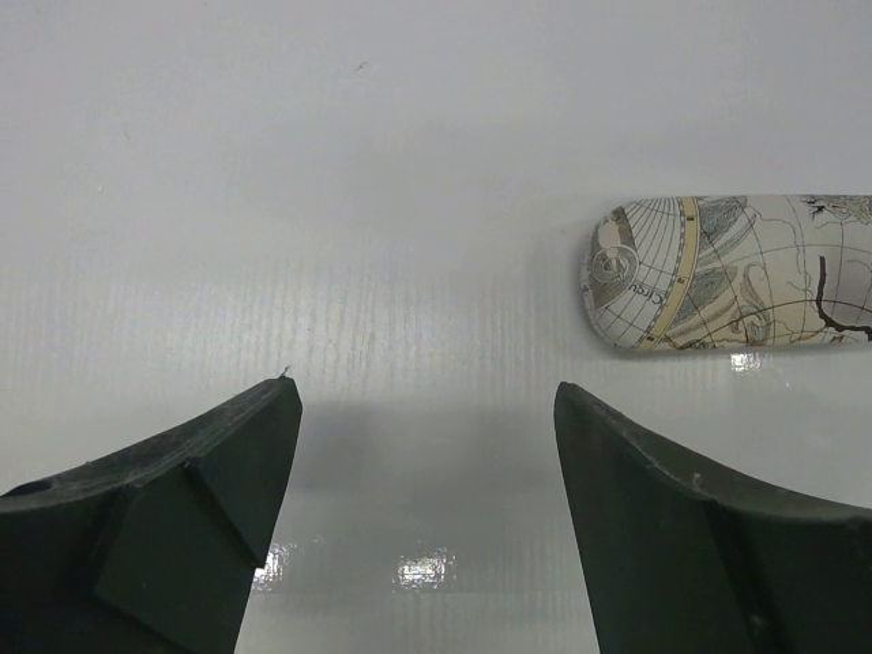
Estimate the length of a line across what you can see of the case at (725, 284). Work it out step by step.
Real span ≈ 5.8 cm
Opposite edges: (724, 198), (727, 348)
Apparent span = √((727 − 724)² + (348 − 198)²) = 150 px
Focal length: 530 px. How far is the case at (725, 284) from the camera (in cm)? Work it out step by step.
Depth = focal length × real span / apparent span = 530 × 5.8 / 150 = 20.5 cm
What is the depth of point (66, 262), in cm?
20.4
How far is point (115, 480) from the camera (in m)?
0.077
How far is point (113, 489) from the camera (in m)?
0.071
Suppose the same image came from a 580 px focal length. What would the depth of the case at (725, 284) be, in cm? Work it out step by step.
Depth = focal length × real span / apparent span = 580 × 5.8 / 150 = 22.4 cm
